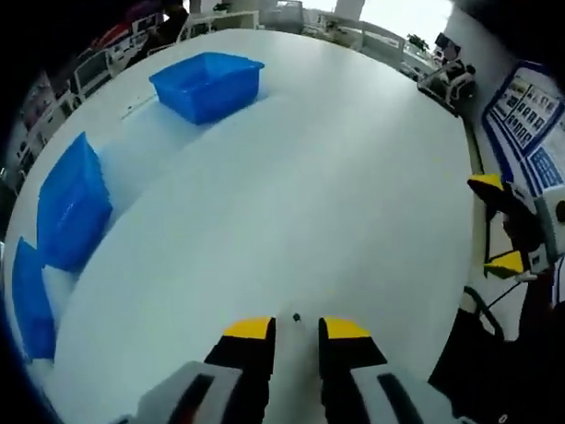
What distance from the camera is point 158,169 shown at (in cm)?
18.1

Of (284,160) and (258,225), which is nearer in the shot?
(258,225)

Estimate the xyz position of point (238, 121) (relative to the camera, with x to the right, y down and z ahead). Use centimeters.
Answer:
(-5.6, -11.4, 22.0)

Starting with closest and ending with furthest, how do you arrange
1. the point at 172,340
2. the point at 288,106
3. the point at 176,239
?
the point at 172,340 → the point at 176,239 → the point at 288,106

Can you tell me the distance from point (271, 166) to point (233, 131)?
2.85 inches

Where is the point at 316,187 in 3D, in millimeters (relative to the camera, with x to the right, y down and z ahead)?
(32, -23, 180)

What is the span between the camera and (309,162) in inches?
7.65

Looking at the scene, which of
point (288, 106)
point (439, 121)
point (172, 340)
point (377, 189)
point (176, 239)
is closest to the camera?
point (172, 340)

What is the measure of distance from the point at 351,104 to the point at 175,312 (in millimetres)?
350

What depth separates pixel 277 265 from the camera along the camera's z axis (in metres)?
0.145

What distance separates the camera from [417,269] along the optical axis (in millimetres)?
149

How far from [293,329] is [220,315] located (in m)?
0.055

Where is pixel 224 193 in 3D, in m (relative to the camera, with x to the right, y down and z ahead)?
(-0.053, -0.018, 0.171)

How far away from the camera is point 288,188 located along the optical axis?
7.00 inches

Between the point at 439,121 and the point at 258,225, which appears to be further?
the point at 439,121

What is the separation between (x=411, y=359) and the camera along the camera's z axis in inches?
4.25

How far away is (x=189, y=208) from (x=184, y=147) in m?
0.086

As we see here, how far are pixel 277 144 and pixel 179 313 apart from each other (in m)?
0.189

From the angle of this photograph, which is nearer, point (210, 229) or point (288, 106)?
point (210, 229)

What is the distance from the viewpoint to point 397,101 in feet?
1.010

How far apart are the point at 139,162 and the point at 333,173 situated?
0.228 m

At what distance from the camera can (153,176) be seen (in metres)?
0.176

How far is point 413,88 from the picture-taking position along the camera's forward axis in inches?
15.43
